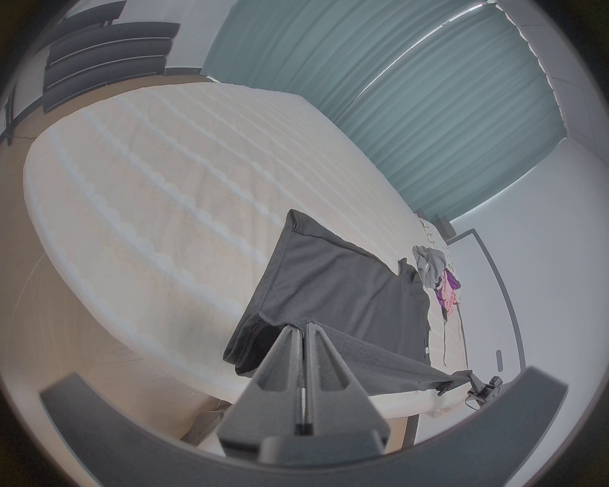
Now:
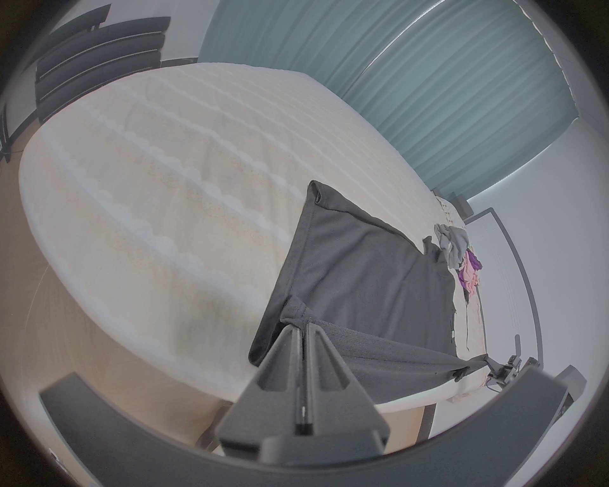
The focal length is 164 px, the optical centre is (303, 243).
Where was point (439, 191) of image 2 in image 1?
[423, 213]
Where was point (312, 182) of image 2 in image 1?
[291, 210]
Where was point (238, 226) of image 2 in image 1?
[224, 248]
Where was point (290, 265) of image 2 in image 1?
[265, 283]
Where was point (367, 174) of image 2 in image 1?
[347, 200]
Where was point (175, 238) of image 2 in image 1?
[172, 256]
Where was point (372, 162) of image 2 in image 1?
[354, 187]
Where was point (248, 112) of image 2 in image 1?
[240, 140]
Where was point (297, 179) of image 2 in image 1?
[278, 207]
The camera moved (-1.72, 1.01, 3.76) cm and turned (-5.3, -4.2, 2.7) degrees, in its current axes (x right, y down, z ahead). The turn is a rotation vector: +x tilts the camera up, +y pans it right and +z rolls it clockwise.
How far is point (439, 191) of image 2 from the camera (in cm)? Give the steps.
Same point in image 1: (423, 213)
Lens distortion: too large to triangulate
Depth ≈ 146.6 cm
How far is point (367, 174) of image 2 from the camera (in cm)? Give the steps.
Same point in image 1: (347, 200)
Lens distortion: too large to triangulate
Depth ≈ 41.0 cm
